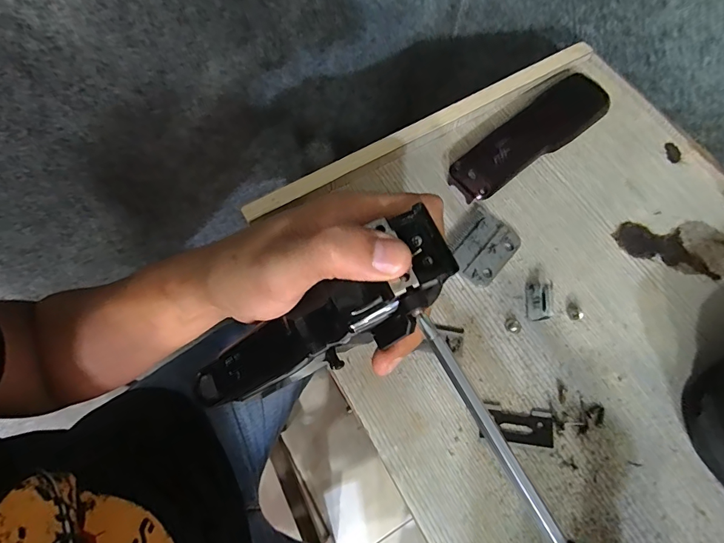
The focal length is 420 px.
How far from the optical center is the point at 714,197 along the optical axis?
0.284m

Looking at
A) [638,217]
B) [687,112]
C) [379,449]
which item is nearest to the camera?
[379,449]

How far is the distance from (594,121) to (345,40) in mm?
320

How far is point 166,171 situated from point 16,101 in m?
0.164

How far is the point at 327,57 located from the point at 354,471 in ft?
3.014

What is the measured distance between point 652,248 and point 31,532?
422 millimetres

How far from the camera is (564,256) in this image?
27.3cm

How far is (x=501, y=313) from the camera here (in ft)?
0.855

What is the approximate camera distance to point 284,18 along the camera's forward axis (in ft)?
1.429

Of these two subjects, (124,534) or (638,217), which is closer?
(638,217)

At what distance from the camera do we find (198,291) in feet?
0.734

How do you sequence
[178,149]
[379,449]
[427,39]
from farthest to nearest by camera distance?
[427,39], [178,149], [379,449]

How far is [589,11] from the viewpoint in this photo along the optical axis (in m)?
0.352

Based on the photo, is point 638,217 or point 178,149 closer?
point 638,217

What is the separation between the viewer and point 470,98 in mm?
306

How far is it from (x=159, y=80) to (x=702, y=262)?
0.478 meters

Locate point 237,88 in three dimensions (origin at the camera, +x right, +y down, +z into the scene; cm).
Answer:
(-14.0, -20.5, 46.9)

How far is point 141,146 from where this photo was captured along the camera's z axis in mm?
464

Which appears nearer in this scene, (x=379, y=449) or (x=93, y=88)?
(x=379, y=449)

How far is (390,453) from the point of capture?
232mm

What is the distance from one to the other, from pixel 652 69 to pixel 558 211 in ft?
0.515

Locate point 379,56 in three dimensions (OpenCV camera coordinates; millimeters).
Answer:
(23, -281, 547)

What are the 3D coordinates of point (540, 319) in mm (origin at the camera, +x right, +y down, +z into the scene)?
(107, 29, 251)
